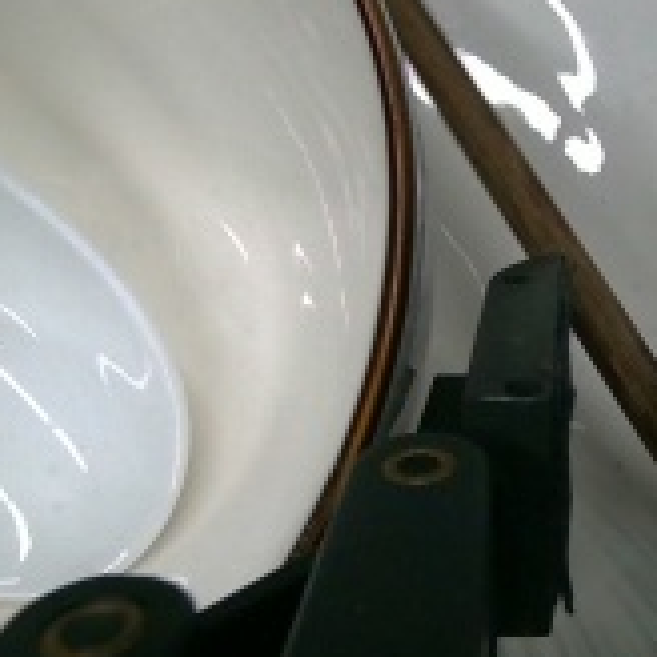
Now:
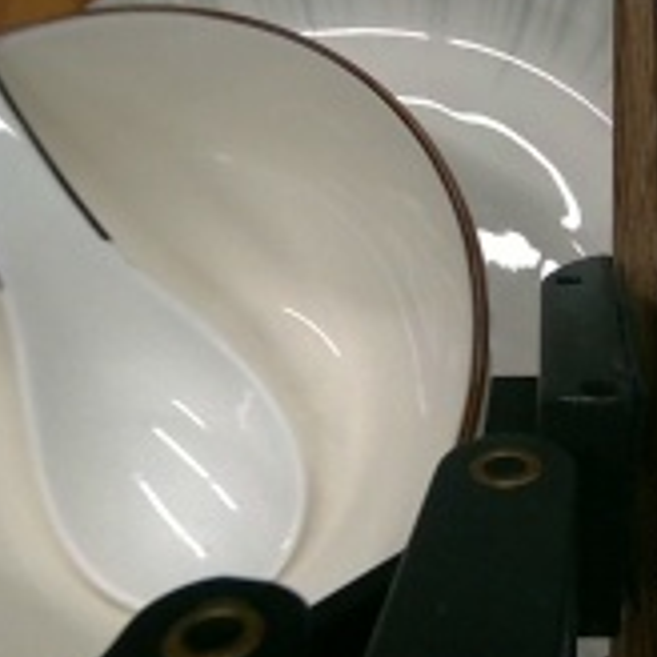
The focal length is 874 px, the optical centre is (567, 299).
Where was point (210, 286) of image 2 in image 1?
[83, 146]
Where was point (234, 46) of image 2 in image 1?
out of view
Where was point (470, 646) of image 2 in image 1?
on the gripper
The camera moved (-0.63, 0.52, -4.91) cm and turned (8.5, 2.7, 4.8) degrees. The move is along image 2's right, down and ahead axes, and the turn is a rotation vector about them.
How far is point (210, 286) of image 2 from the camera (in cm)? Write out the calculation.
Same point in image 1: (83, 146)
Lens distortion: small
With the camera's turn undone = (83, 146) rotated by (-8.5, -2.7, -4.8) degrees = (28, 318)
Parallax in x = 28 - 210 = -182 px
Pixels from centre = 28 - 567 = -539 px
Depth = (focal length × move right - pixels from centre × move ahead) / parallax = (874 × (-0.63) - (-539) × (-4.91)) / (-182) = (-550.62 - 2646.49) / (-182) = -3197.11 / (-182) = 17.6 cm
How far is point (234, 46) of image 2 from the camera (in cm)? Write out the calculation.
Same point in image 1: out of view, so can't triangulate
Estimated depth ≈ 14.1 cm
